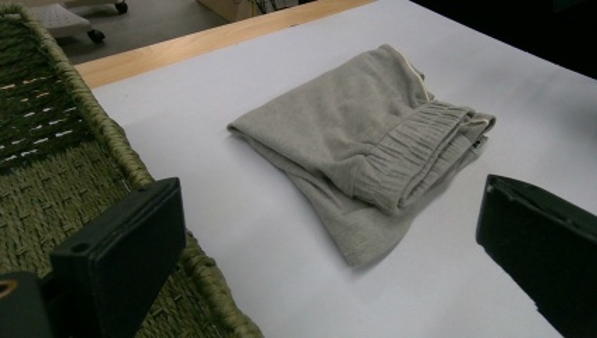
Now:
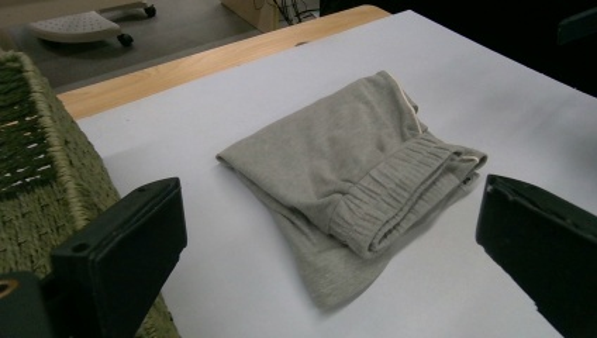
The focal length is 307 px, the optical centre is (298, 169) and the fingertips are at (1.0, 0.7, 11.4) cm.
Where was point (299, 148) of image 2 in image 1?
[311, 117]
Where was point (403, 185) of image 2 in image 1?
[424, 143]
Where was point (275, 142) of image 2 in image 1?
[286, 112]
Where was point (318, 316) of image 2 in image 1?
[354, 273]
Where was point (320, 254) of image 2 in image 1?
[347, 214]
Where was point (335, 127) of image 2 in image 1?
[345, 97]
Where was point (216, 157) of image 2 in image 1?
[227, 127]
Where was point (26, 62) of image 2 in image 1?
[27, 14]
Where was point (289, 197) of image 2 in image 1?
[312, 159]
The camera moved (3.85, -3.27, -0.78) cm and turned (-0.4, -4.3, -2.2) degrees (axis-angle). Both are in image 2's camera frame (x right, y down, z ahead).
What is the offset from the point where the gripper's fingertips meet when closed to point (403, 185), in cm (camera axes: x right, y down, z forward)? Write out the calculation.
Same point in image 1: (424, 143)
Lens distortion: small
Without the rotation = (424, 143) rotated by (0.4, 4.3, 2.2) degrees = (453, 145)
Shift in x = 453 - 403 = 50 px
Pixels from centre = 453 - 298 = 155 px
Depth = (focal length * move right - pixels from centre * move ahead) / shift = (307 * 3.85 - 155 * (-0.78)) / 50 = (1181.95 - (-120.9)) / 50 = 1302.85 / 50 = 26.1 cm
Right of the camera = (x - centre x) * depth / focal length = (403 - 298) * 26.1 / 307 = 8.9 cm
Down from the camera = (y - centre y) * depth / focal length = (185 - 169) * 26.1 / 307 = 1.4 cm
From the fingertips = (right, down, depth) - fingertips = (8.9, 1.4, 26.1) - (1.0, 0.7, 11.4) = (7.9, 0.7, 14.7) cm
Is that point where the fingertips would close? no
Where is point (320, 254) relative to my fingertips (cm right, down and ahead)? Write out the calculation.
Same point in image 1: (347, 214)
Lens distortion: small
Without the rotation = (347, 214) rotated by (0.4, 4.3, 2.2) degrees = (369, 215)
Shift in x = 369 - 320 = 49 px
Pixels from centre = 369 - 298 = 71 px
Depth = (focal length * move right - pixels from centre * move ahead) / shift = (307 * 3.85 - 71 * (-0.78)) / 49 = (1181.95 - (-55.38)) / 49 = 1237.33 / 49 = 25.3 cm
Right of the camera = (x - centre x) * depth / focal length = (320 - 298) * 25.3 / 307 = 1.8 cm
Down from the camera = (y - centre y) * depth / focal length = (254 - 169) * 25.3 / 307 = 7.0 cm
From the fingertips = (right, down, depth) - fingertips = (1.8, 7.0, 25.3) - (1.0, 0.7, 11.4) = (0.8, 6.3, 13.9) cm
Is that point where the fingertips would close? no
